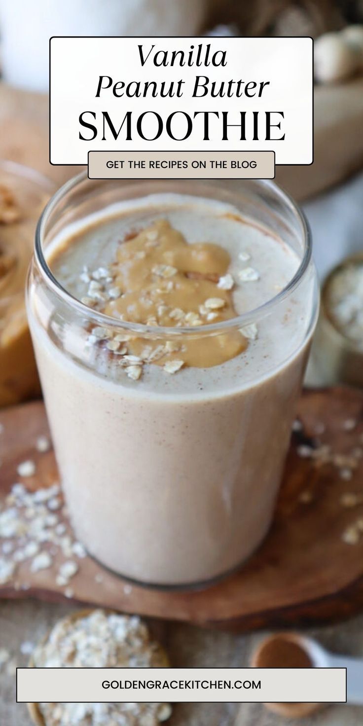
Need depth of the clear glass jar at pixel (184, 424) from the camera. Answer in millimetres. about 305 mm
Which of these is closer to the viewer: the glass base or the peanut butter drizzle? the peanut butter drizzle
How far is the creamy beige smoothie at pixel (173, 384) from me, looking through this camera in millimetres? about 300 mm
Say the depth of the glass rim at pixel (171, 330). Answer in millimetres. about 293 mm
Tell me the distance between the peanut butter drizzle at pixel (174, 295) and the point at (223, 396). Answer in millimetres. about 32 mm
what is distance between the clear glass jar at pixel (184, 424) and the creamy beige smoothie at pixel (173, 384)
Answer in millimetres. about 12 mm
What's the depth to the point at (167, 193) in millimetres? about 352 mm
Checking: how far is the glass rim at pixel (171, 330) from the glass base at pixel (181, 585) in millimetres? about 106 mm
